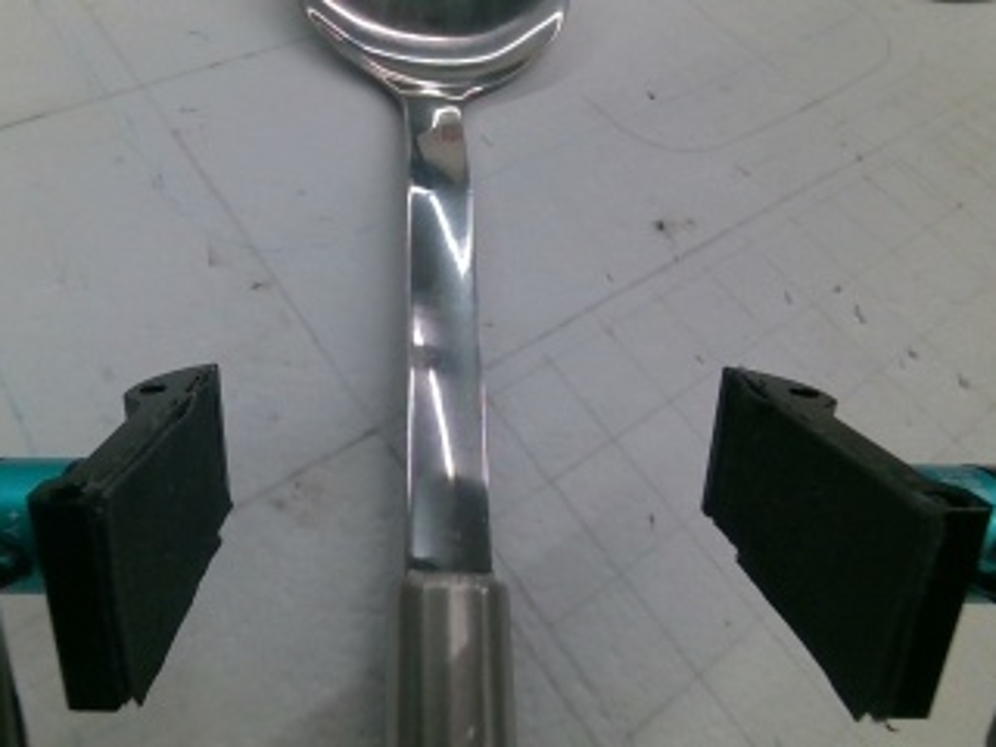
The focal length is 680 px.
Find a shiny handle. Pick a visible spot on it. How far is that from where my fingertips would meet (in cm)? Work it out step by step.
Where the fingertips would meet: pixel (459, 418), depth: about 11.4 cm
Shiny handle: pixel (449, 708), depth: about 9.4 cm
Ahead = object depth - fingertip depth = 9.4 - 11.4 = -2.0 cm
Right of the fingertips: about -0.3 cm
Down from the fingertips: about 3.9 cm
Distance = sqrt(ahead^2 + right^2 + down^2) = sqrt((-2.0)^2 + (-0.3)^2 + 3.9^2) = 4.4 cm
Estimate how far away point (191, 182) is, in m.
0.181
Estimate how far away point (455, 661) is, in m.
0.097
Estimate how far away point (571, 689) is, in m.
0.131
